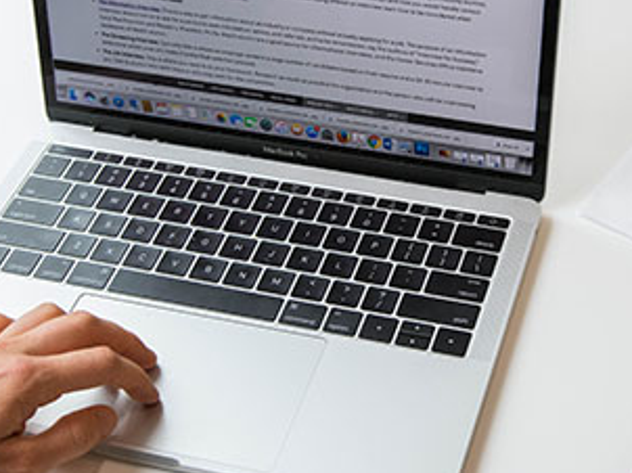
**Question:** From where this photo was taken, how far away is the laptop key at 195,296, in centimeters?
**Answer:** 94

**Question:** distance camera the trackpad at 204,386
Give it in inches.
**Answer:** 35

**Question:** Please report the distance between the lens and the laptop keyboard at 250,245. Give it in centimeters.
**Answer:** 97

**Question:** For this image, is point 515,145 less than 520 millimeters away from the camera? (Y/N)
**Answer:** N.

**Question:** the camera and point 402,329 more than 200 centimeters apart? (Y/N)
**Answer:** N.

